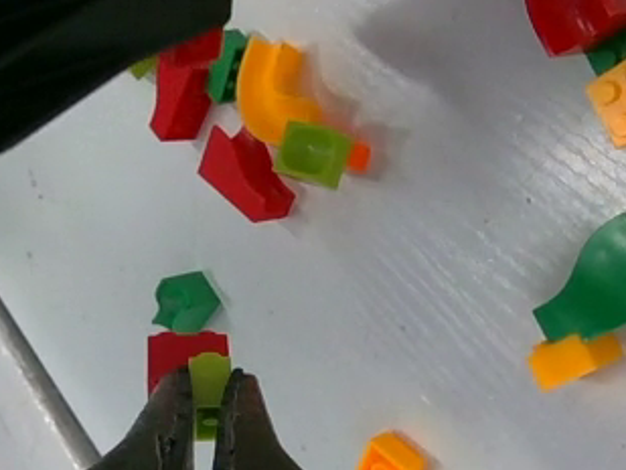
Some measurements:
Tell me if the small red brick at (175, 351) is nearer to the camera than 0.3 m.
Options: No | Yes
Yes

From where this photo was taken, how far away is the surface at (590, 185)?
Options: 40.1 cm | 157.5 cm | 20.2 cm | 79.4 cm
20.2 cm

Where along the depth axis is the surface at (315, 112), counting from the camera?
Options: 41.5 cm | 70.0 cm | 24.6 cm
24.6 cm

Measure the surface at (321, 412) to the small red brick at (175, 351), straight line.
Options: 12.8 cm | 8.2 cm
12.8 cm

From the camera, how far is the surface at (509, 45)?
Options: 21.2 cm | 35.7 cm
21.2 cm

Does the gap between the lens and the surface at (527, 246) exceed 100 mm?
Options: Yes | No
Yes

